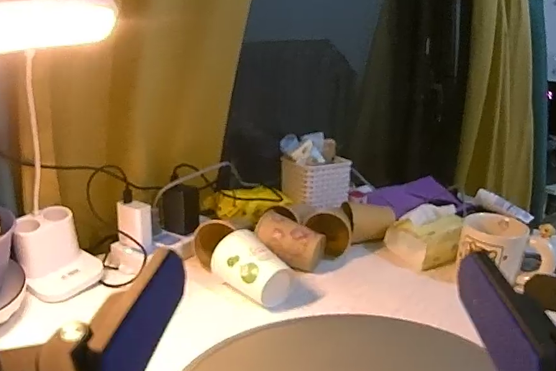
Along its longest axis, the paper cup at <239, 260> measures 10 cm.
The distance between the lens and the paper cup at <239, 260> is 41 cm.
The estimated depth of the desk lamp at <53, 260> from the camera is 36 cm.
